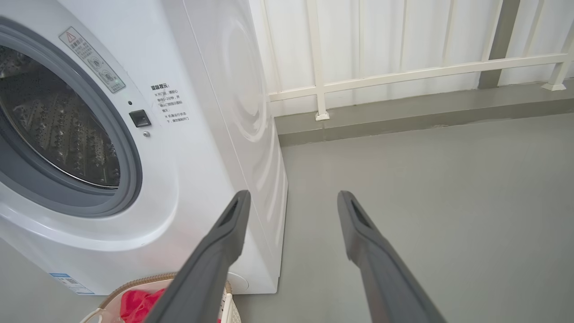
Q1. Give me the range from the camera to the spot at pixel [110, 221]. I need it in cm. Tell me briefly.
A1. Depth: 42.5 cm.

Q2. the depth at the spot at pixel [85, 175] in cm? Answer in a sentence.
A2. The depth is 46.4 cm.

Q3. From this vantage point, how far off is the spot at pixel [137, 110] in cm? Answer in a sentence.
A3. It's 29.2 cm away.

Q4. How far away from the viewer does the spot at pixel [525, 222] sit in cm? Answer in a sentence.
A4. Its depth is about 53.5 cm.

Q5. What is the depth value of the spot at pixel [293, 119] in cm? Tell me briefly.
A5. Approximately 120.6 cm.

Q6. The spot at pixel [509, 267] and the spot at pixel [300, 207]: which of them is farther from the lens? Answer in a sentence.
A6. That's the spot at pixel [300, 207].

